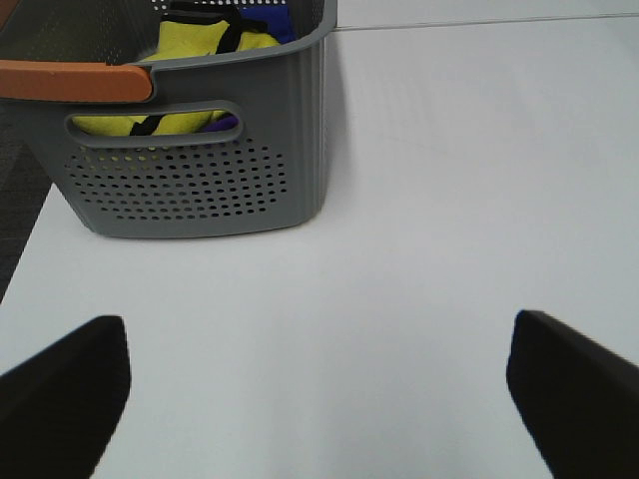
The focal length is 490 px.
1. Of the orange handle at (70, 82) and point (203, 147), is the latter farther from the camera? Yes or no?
Yes.
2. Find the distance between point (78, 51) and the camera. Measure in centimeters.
44.8 cm.
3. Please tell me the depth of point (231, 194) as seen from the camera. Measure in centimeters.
37.1 cm.
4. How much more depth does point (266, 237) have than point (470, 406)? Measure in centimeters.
9.3 cm.
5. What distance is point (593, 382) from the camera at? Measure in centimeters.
9.0 cm.
